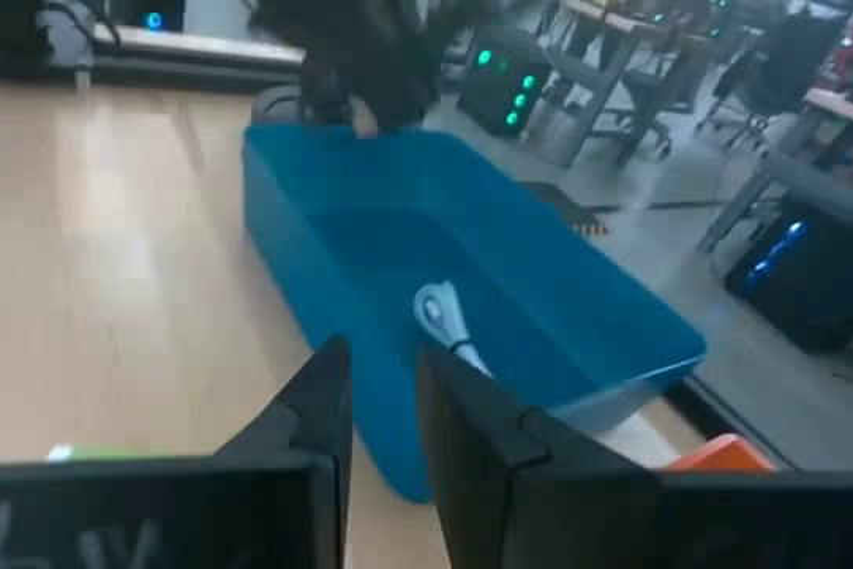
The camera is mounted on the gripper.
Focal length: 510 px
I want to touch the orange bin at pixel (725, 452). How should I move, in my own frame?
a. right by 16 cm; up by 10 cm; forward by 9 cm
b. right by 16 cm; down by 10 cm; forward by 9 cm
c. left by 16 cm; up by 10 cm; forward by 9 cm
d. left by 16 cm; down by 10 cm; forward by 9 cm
b
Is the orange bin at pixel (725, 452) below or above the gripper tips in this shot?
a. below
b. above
a
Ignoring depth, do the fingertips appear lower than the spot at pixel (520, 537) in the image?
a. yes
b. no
b
